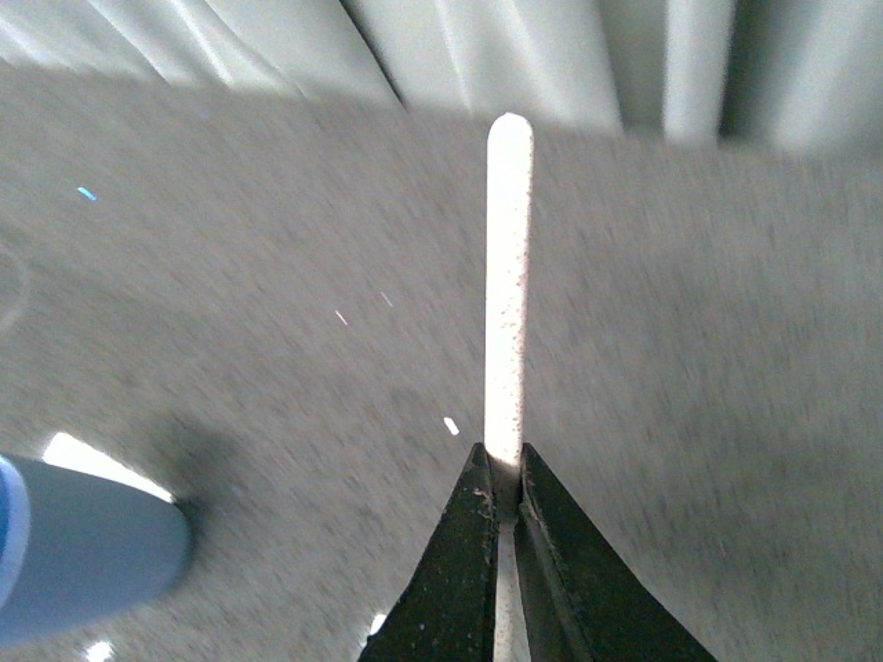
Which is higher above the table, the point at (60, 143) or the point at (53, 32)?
the point at (53, 32)
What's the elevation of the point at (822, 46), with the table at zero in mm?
23 millimeters
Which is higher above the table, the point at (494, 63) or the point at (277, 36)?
the point at (277, 36)
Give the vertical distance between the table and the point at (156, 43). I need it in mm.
34 millimeters
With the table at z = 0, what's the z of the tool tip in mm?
165 millimeters
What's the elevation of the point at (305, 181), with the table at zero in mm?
0 millimeters
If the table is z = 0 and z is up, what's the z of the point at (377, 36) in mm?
35 millimeters
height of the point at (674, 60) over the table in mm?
17 millimeters
